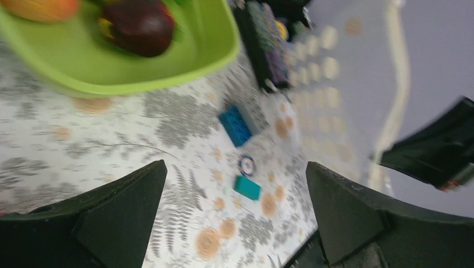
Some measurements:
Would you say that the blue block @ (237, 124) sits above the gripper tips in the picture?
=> Yes.
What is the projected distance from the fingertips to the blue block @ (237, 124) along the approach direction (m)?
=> About 0.19 m, forward only.
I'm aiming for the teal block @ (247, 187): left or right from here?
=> The teal block @ (247, 187)? right.
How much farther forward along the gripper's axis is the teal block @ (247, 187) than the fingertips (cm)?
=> Roughly 11 cm ahead of the tips.
